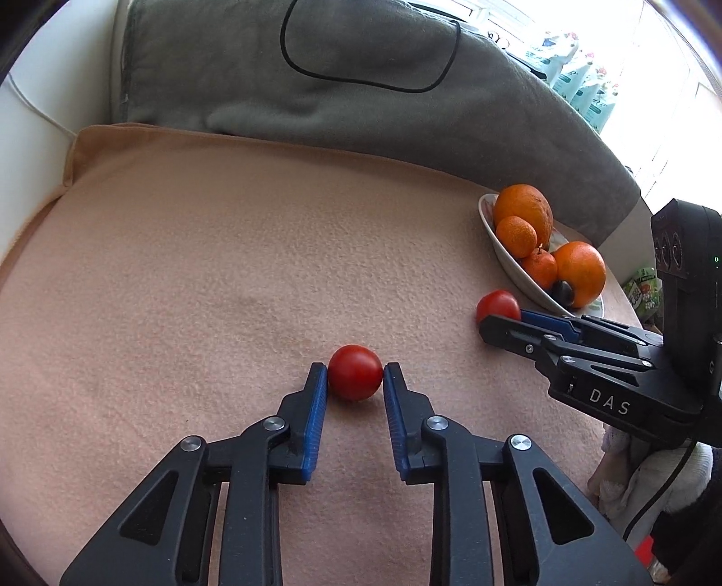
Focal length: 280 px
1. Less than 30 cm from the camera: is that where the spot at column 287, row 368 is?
Yep.
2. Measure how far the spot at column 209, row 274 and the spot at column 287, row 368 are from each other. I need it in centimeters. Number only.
7.0
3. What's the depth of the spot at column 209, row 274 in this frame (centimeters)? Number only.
13.9
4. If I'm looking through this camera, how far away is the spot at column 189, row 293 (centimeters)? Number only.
12.8
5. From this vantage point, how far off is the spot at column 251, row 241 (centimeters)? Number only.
16.2
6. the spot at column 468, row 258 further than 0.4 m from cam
Nope.
